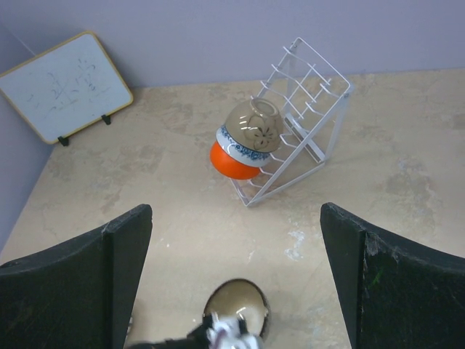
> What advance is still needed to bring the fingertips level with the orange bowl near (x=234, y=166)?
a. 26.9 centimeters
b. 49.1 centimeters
a
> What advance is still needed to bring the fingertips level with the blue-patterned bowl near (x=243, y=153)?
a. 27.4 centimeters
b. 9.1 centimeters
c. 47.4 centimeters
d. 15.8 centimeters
a
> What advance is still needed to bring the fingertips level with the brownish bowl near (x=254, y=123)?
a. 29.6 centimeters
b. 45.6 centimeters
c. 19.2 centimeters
a
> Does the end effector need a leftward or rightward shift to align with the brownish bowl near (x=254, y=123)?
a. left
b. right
b
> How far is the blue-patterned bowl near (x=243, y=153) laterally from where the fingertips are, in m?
Right: 0.013 meters.
